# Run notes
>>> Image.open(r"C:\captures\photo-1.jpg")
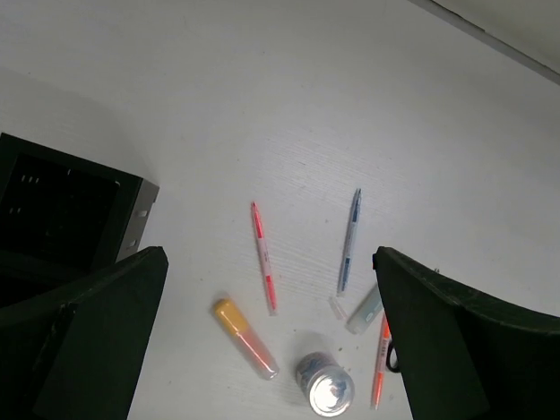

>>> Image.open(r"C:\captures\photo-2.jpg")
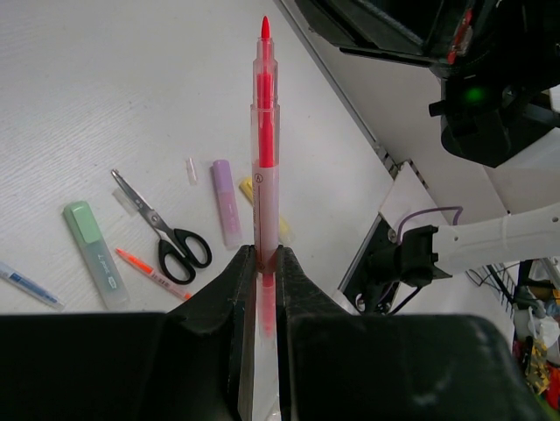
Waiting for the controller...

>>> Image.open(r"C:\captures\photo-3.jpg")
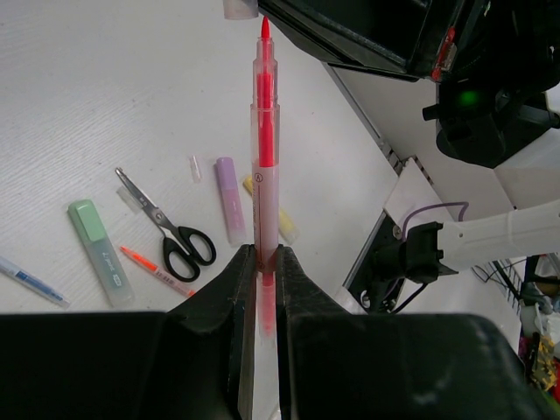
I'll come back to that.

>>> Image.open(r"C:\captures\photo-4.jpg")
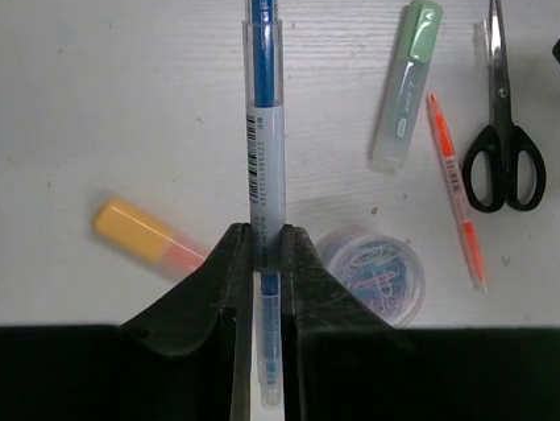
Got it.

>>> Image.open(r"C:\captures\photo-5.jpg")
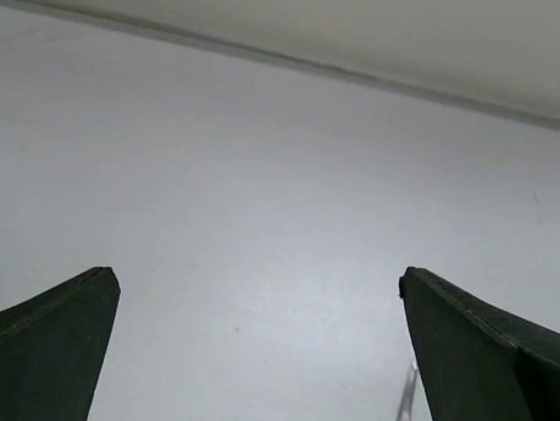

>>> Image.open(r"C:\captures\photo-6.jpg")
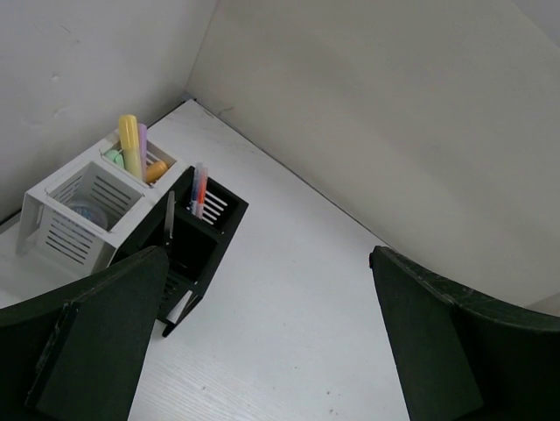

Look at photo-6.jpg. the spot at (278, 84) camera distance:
81.0 cm
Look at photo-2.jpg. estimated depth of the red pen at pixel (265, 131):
11.4 cm
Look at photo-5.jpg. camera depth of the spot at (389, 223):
56.9 cm
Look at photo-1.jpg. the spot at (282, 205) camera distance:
44.8 cm
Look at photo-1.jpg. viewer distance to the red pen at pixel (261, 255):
43.8 cm
